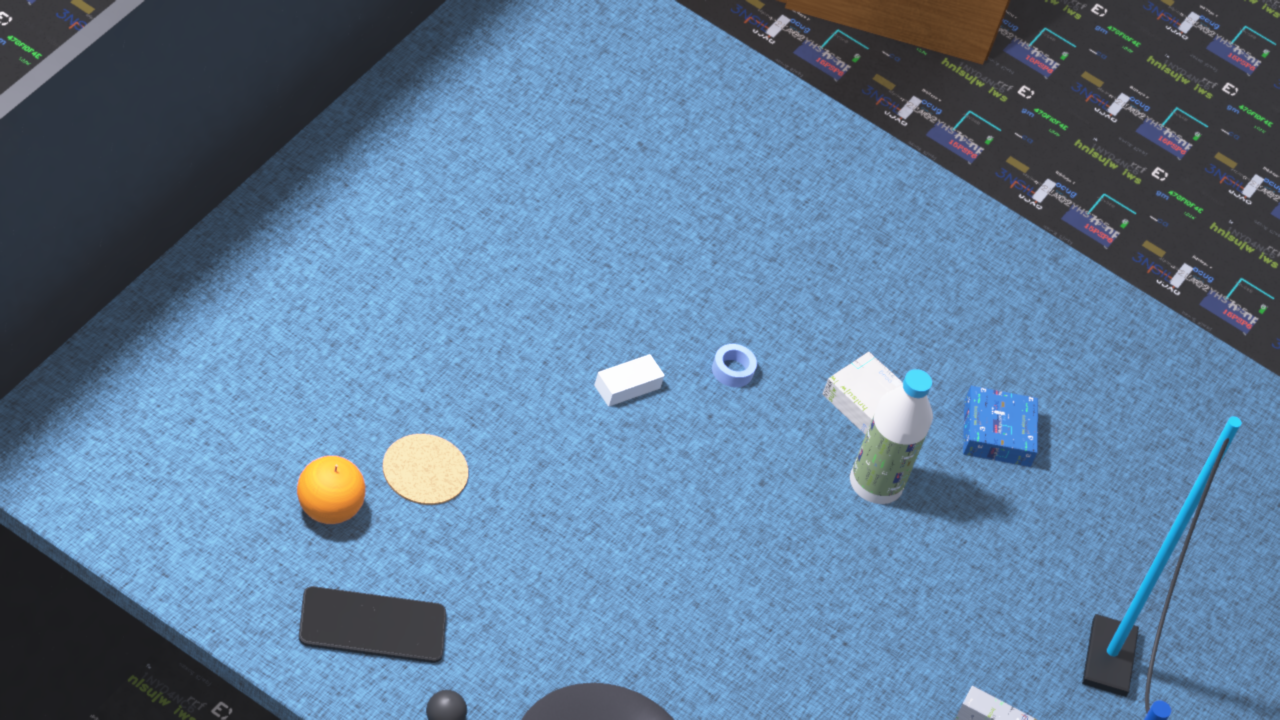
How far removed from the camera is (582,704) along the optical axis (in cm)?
369.3

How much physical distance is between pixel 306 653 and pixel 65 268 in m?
0.49

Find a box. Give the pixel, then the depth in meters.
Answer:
(860, 389), 4.012 meters

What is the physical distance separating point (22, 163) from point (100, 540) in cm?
44.1

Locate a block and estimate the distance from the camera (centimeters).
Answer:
(629, 380), 396.4 centimeters

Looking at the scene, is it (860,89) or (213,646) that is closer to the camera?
(213,646)

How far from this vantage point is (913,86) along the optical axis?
5.72 meters

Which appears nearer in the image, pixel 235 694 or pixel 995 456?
pixel 995 456

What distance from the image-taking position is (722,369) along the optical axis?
400.7 cm

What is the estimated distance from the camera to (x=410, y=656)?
3.69 metres

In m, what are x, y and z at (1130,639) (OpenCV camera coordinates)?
(0.542, 0.309, 3.884)

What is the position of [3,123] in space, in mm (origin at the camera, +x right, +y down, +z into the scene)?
(-619, -230, 3423)

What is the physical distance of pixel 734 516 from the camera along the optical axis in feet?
12.80

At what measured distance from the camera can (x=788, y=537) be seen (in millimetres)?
3899

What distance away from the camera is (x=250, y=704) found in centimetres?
474.3

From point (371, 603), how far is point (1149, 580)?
829 mm

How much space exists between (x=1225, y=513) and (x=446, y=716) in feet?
3.24

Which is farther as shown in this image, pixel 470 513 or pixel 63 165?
pixel 470 513

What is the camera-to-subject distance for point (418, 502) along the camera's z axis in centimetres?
382.7
